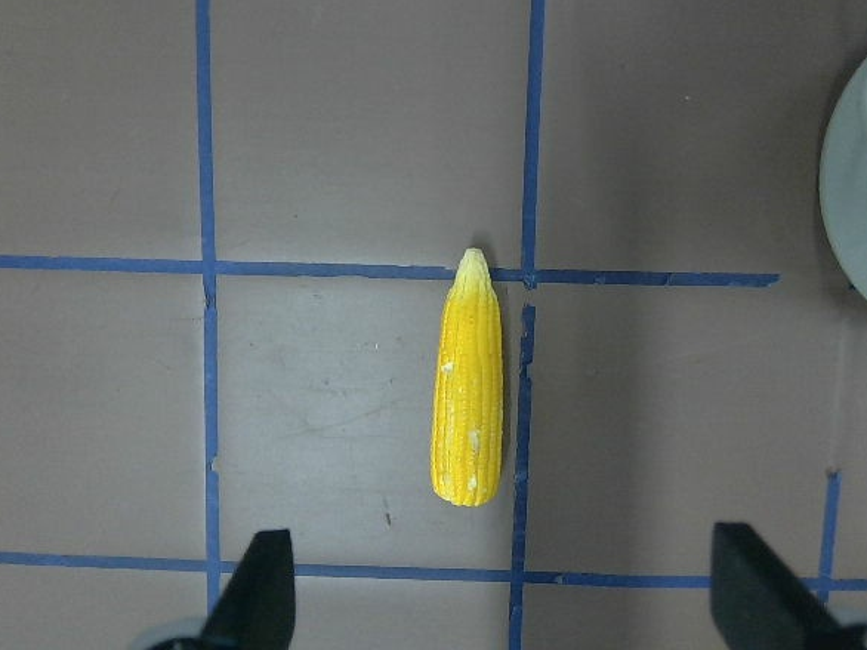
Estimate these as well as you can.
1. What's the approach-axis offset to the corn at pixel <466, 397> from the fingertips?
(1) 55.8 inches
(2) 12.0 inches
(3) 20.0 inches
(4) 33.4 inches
2
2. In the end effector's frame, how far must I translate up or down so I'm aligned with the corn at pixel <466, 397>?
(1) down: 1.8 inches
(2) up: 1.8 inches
1
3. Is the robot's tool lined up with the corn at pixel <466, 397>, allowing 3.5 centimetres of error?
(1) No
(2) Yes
1
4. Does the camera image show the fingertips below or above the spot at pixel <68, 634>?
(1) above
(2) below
1
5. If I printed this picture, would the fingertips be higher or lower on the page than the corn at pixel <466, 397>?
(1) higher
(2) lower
2
